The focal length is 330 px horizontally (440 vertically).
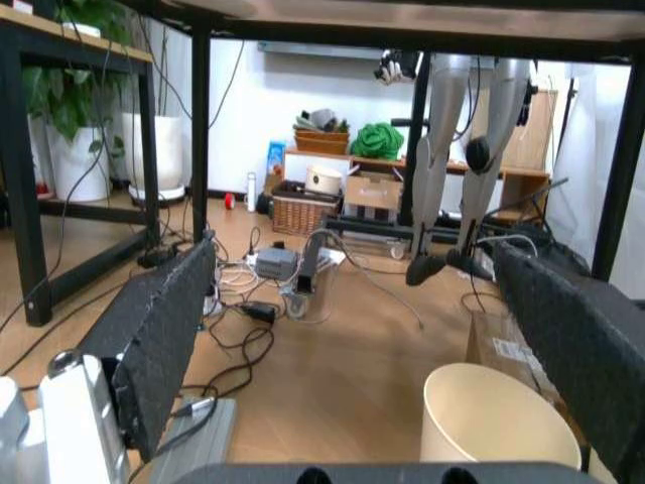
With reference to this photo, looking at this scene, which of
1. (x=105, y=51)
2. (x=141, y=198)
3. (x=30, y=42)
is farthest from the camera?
(x=141, y=198)

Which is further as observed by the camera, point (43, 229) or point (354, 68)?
point (354, 68)

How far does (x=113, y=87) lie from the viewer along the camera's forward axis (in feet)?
8.187

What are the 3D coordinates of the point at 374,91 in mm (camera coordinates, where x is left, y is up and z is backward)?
(-402, 884, -2510)

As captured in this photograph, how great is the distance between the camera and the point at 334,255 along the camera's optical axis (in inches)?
74.69

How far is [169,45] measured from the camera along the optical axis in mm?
2652

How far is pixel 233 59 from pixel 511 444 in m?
2.652

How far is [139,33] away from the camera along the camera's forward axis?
2.357 metres

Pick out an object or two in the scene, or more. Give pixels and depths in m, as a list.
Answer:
- cream pail (495, 425): 0.637 m

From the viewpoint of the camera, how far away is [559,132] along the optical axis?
2164mm

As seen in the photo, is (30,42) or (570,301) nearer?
(570,301)

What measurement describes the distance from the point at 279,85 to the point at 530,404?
2.426 metres

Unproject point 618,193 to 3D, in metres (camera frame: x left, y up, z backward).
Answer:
(-0.815, 0.107, -0.897)

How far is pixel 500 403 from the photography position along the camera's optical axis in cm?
63.3

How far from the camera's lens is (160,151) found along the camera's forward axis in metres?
2.378

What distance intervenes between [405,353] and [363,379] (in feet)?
0.726

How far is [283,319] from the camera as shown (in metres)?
1.304

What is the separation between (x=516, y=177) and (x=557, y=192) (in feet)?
0.833
